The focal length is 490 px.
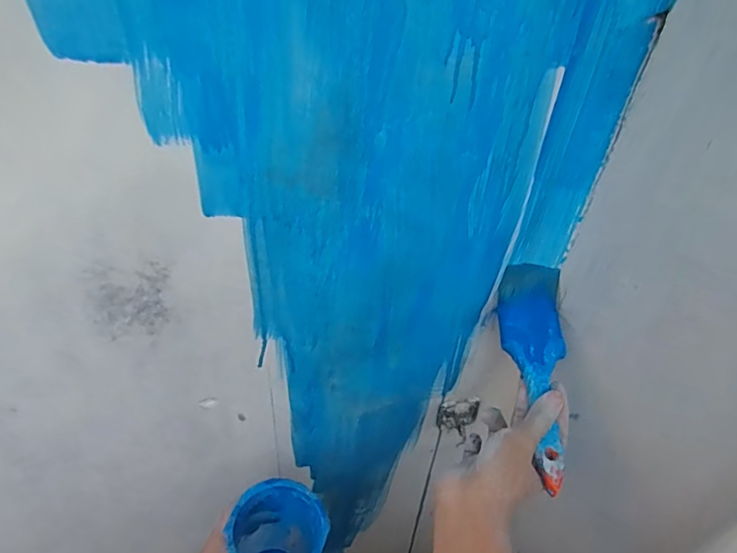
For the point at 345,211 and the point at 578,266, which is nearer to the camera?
the point at 345,211

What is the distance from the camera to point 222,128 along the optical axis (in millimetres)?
321

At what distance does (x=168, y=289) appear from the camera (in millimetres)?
393

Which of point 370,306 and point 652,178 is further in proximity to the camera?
point 370,306

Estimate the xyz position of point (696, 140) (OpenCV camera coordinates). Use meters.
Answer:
(0.217, -0.090, 0.316)

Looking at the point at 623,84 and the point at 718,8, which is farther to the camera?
the point at 623,84

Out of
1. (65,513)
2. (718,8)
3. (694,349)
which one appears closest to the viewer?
(718,8)

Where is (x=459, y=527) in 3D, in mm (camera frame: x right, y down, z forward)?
(65, 177, 342)

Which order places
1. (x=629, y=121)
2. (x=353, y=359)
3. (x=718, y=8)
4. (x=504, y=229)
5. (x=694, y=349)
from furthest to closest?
1. (x=353, y=359)
2. (x=504, y=229)
3. (x=629, y=121)
4. (x=694, y=349)
5. (x=718, y=8)

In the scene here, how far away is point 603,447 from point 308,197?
34.5 centimetres

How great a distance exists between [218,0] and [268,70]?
44 millimetres

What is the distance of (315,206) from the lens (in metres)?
0.37

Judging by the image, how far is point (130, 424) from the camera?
0.49m

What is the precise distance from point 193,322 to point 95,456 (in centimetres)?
20.6

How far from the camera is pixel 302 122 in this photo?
330 mm

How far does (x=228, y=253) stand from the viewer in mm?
382

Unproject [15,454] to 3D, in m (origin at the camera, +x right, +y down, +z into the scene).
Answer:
(-0.332, 0.168, 0.478)

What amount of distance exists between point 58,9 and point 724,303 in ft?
1.39

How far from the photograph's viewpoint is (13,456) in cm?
47.9

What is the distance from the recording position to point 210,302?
410 millimetres

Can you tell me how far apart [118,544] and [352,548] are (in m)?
0.44

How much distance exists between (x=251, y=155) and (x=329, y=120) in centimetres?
5.8

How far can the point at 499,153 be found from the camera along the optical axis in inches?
14.92
